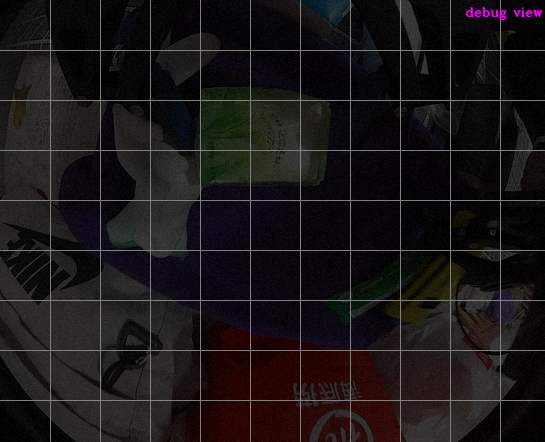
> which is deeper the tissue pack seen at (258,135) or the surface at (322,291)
The surface at (322,291).
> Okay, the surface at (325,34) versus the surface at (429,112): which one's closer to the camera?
The surface at (325,34).
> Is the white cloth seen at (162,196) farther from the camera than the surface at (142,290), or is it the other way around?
The surface at (142,290).
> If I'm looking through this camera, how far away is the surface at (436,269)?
0.112 m.
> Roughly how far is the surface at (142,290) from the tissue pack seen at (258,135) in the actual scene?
0.149 m.
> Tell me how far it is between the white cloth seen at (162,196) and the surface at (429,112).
0.222 m.
